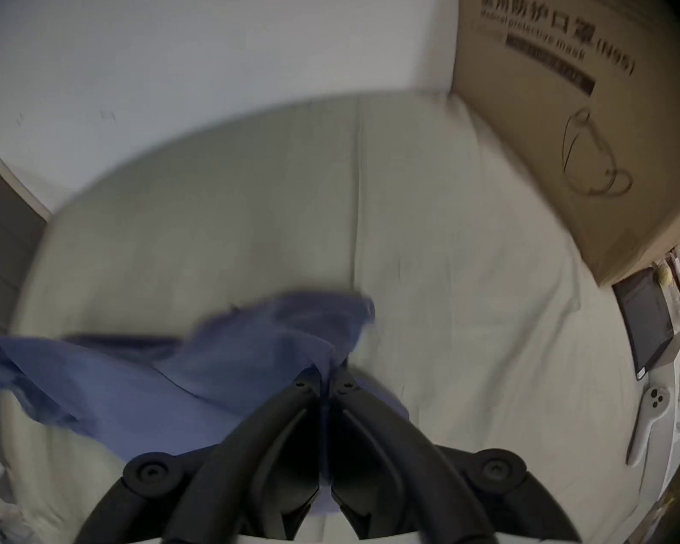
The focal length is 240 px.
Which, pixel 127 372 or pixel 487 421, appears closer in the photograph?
pixel 487 421

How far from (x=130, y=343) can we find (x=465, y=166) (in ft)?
1.751

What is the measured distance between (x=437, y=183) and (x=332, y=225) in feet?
0.531

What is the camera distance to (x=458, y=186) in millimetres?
305

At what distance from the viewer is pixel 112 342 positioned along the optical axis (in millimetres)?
223

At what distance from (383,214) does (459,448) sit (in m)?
0.262

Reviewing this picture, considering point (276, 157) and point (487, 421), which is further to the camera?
point (276, 157)

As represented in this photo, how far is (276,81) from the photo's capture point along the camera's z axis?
445 mm

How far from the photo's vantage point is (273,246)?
0.277m

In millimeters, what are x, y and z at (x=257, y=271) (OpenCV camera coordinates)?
(-92, -1, 262)

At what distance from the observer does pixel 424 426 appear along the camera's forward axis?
17.8 cm

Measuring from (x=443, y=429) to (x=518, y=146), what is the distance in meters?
0.492

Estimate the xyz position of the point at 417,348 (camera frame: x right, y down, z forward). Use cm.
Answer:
(7.2, 7.0, 21.2)

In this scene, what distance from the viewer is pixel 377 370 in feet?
0.673

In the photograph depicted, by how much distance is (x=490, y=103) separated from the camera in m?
0.386

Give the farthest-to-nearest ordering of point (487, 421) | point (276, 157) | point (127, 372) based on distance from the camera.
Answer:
point (276, 157) → point (127, 372) → point (487, 421)

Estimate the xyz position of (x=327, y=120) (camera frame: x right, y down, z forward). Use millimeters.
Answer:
(-20, -293, 413)

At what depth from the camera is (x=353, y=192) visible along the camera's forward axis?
1.011ft

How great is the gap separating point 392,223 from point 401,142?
18.1cm

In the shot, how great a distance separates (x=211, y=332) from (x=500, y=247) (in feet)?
1.099

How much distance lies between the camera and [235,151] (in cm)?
39.1

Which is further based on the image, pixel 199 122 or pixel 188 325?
pixel 199 122

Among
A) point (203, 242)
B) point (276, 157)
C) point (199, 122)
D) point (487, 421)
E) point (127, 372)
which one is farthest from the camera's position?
point (199, 122)
